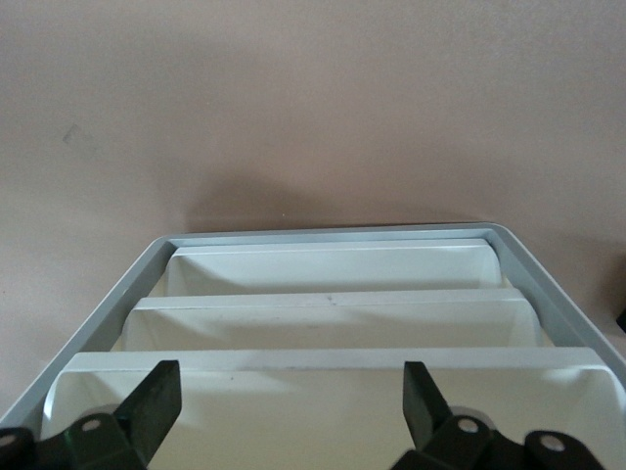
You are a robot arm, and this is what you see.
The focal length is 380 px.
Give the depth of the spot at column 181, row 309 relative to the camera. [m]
About 0.244m.
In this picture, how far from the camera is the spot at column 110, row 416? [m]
It's 0.108m away.
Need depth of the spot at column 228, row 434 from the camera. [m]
Roughly 0.195m from the viewpoint.
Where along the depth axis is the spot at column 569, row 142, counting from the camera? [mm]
Roughly 267mm from the viewpoint.
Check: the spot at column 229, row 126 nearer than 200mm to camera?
Nope.
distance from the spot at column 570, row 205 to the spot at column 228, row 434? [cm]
28.8cm
